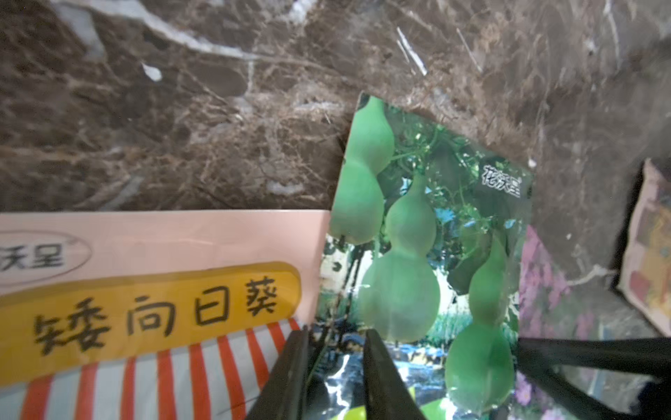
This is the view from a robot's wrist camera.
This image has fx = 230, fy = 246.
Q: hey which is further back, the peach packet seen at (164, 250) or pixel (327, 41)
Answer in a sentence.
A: Between pixel (327, 41) and the peach packet seen at (164, 250), the one that lies farther from the camera is pixel (327, 41).
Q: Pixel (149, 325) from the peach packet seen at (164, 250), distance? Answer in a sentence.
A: A string stretched from pixel (149, 325) to the peach packet seen at (164, 250) would measure 2.3 cm.
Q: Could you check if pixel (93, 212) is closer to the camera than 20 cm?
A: Yes
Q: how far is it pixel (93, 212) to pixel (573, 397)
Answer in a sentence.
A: Measured in 3D, the distance from pixel (93, 212) to pixel (573, 397) is 22.1 cm.
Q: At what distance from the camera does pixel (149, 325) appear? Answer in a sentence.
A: Pixel (149, 325) appears at a camera distance of 7.7 cm.
